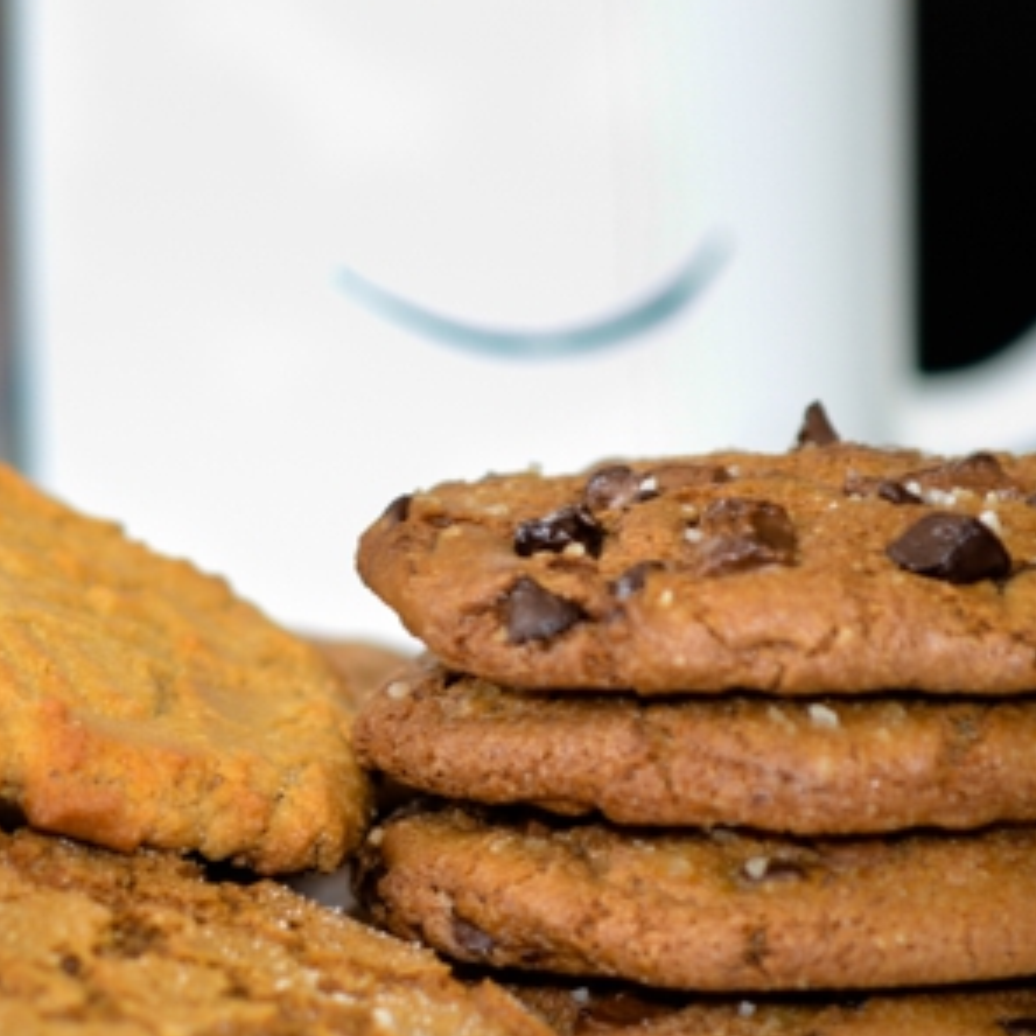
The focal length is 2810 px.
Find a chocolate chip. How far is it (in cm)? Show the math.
Location: (950, 551)
Edge pixels: (887, 547), (1009, 561)
Size in the image = √((1009 − 887)² + (561 − 547)²) = 123 px
True size ≈ 1.1 cm
Distance = focal length × true size / size in the image = 2810 × 1.1 / 123 = 25.1 cm
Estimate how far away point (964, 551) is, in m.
0.250
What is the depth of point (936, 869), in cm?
25.4
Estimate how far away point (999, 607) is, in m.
0.249
